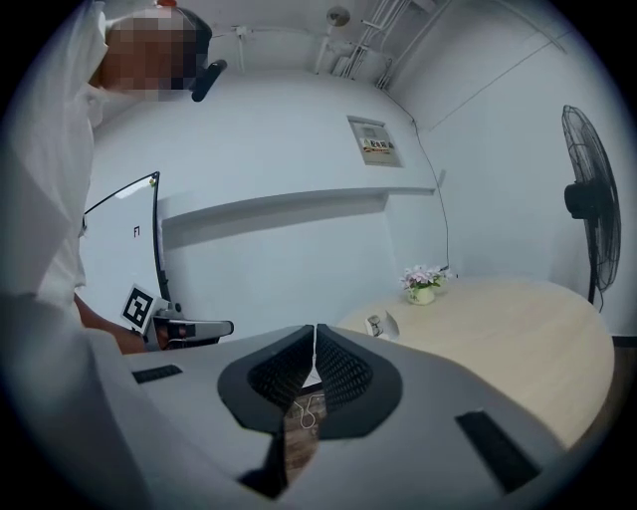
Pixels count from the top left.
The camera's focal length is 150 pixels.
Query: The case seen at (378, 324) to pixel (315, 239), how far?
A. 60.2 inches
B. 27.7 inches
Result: B
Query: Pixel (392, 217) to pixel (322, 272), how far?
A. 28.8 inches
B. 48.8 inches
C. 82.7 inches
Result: A
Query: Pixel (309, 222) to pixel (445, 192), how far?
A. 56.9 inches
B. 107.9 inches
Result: A
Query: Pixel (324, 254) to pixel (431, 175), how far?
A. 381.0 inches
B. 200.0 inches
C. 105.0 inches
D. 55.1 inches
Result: D
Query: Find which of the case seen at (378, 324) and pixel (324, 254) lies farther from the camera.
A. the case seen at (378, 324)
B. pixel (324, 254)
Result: B
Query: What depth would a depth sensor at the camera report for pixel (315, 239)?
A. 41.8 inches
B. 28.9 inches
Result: A
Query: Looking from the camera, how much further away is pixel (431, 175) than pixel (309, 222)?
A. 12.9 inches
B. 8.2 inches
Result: B
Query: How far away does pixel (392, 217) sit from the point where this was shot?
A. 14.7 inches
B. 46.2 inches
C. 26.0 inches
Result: B
